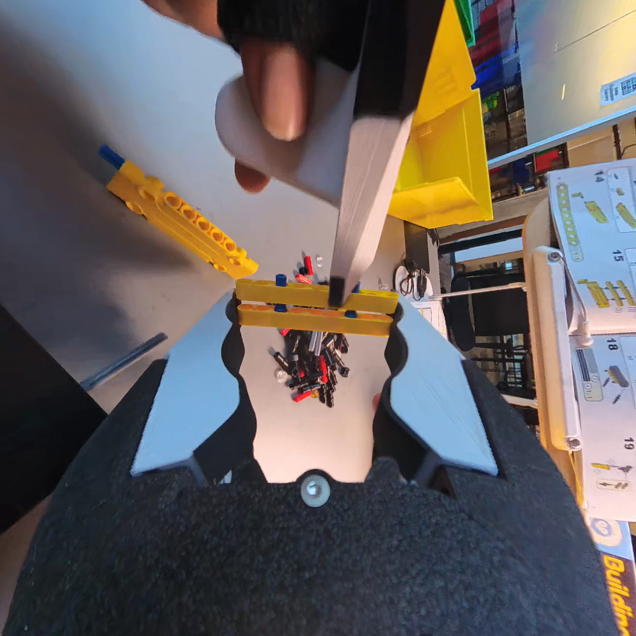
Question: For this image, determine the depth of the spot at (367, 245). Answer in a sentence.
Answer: It's roughly 9.1 cm from the lens.

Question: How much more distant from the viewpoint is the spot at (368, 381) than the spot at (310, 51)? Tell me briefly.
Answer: Roughly 22.0 cm.

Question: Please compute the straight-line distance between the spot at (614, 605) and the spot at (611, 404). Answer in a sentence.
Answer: I get 33.6 cm.

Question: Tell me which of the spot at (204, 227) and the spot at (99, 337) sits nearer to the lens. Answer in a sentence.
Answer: That's the spot at (99, 337).

